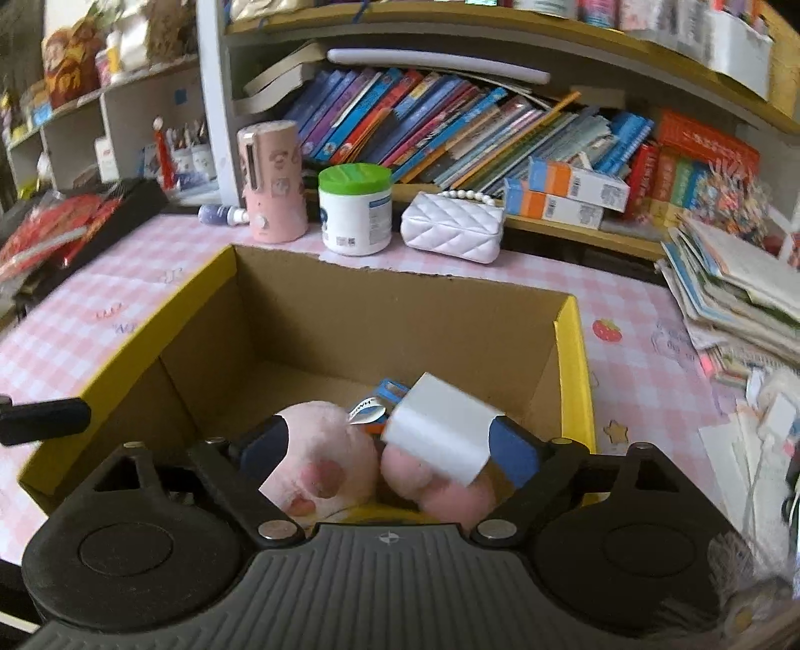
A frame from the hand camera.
> If the robot picked up the yellow cardboard box near x=570, y=350 and carried it to the white quilted purse near x=453, y=225, would that object end up farther from the camera or closer to it than where it started? Return JSON.
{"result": "farther"}
> With the yellow cardboard box near x=570, y=350 as the destination, does the pink dispenser near x=273, y=185 travel closer to the camera or farther from the camera? Return JSON.
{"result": "closer"}
> Which way across the photo must the white quilted purse near x=453, y=225 be dragged so that it reaches the pink plush toy near x=320, y=450? Answer right or left. Return JSON.
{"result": "left"}
> Compared with the pink dispenser near x=273, y=185, is the white quilted purse near x=453, y=225 on the right or the left in the picture? Return JSON.
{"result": "right"}
> To put the yellow cardboard box near x=570, y=350 where the pink dispenser near x=273, y=185 is, should it go right or left in the photo? Return JSON.
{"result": "left"}
> From where the camera sits, is the green-lidded jar near x=356, y=210 farther or closer than the yellow cardboard box near x=570, y=350? Return JSON.
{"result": "farther"}
